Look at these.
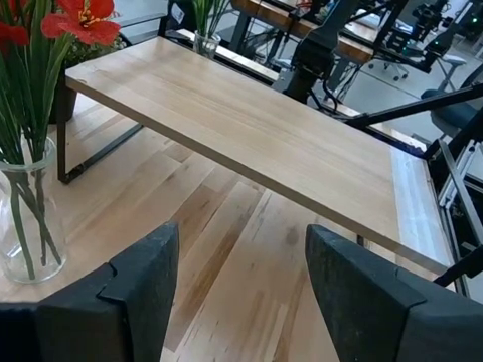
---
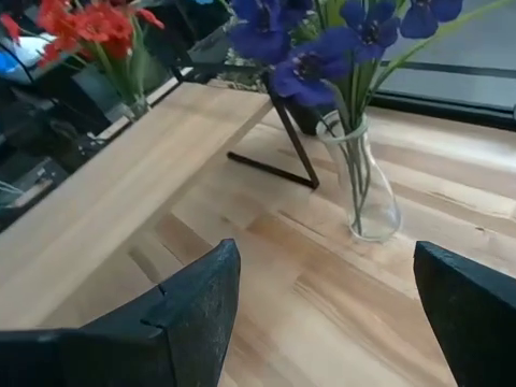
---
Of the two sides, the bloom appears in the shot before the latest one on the left.
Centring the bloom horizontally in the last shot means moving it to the left.
